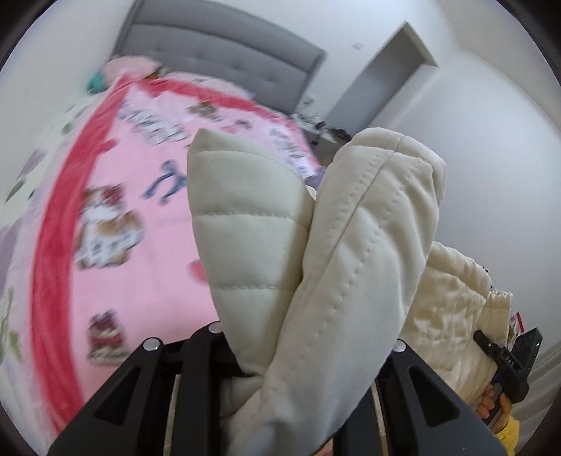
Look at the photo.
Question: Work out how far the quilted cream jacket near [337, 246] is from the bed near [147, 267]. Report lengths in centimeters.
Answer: roughly 41.6cm

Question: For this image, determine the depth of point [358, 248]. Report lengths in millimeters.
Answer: roughly 63mm

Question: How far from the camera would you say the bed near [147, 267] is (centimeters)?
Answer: roughly 37.0cm

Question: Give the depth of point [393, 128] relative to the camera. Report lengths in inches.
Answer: roughly 88.8in

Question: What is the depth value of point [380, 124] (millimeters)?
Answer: roughly 2343mm

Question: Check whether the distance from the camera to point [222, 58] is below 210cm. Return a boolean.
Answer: true

